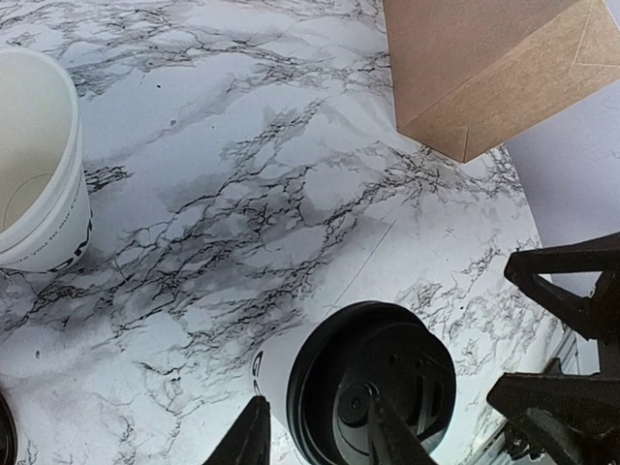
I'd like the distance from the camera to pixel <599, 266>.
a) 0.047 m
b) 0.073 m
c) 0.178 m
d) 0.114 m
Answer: d
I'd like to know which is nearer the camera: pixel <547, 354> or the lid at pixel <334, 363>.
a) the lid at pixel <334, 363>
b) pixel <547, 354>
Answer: a
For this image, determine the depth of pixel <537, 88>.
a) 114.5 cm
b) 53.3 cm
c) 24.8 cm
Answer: c
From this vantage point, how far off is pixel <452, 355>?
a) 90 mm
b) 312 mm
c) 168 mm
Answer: b
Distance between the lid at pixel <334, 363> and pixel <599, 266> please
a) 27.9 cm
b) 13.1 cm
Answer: b
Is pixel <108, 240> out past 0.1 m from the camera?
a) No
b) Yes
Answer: b
